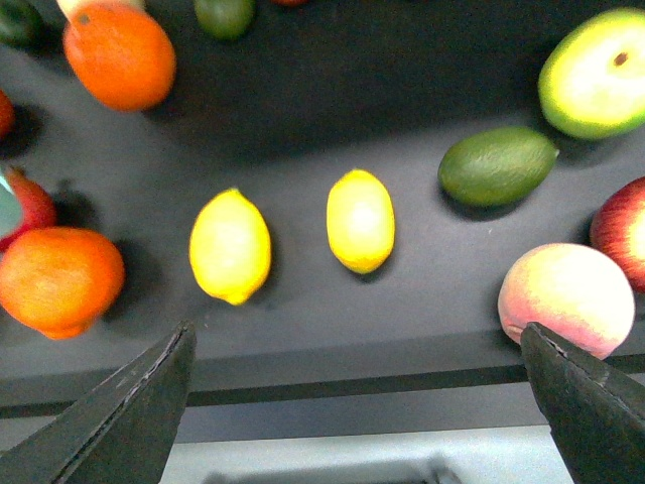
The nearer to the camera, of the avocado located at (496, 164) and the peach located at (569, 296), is the peach.
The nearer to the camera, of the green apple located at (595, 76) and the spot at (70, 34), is the green apple located at (595, 76).
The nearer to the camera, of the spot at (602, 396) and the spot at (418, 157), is the spot at (602, 396).
